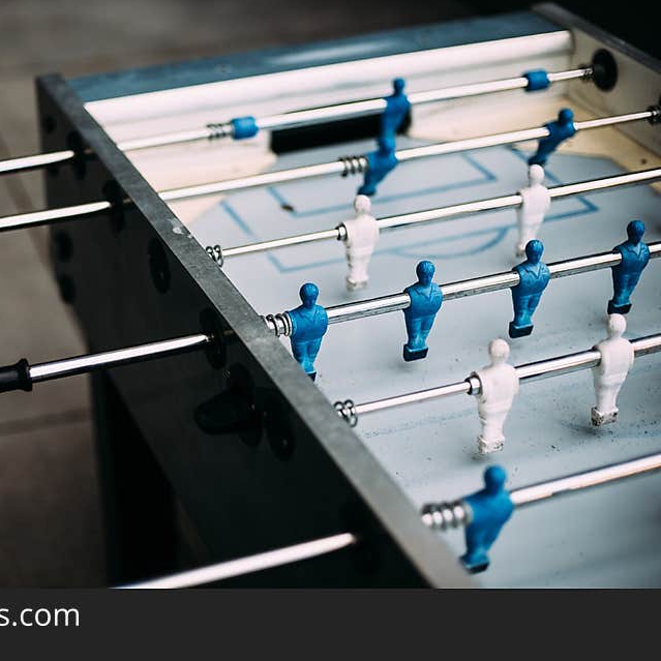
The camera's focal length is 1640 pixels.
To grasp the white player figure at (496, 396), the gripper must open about 0.1 feet.
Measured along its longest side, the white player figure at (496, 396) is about 0.4 feet.
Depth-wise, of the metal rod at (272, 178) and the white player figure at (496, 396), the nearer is the white player figure.
